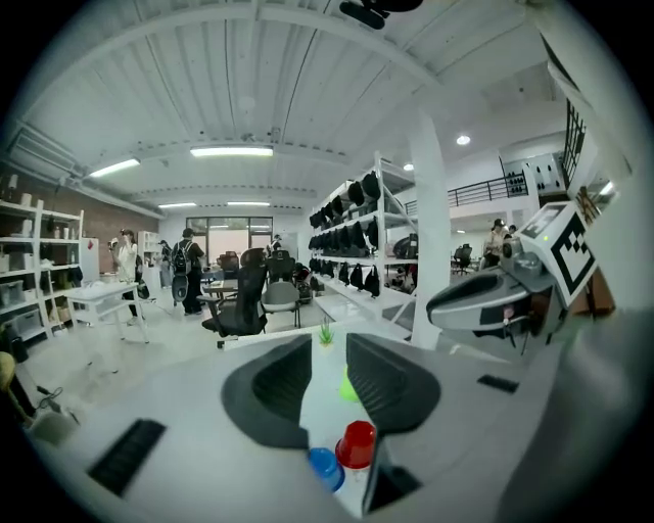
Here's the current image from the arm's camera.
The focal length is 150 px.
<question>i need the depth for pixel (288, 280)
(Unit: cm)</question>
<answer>278</answer>
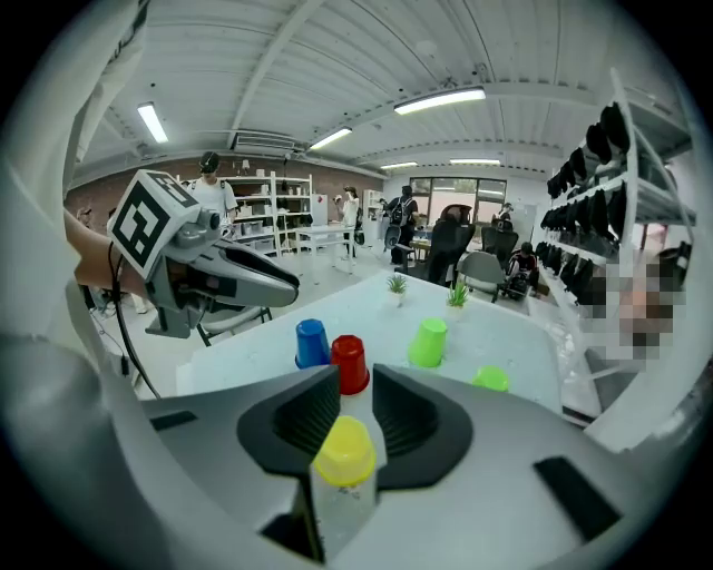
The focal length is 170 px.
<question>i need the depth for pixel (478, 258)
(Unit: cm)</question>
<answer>134</answer>
